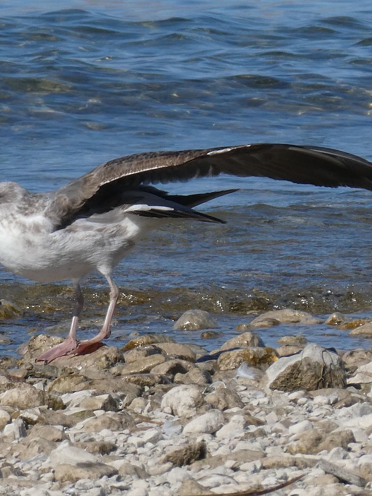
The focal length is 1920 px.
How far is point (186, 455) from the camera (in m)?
7.289
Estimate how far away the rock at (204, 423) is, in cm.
810.2
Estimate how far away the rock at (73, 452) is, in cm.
725.8
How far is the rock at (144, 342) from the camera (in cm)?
1182.0
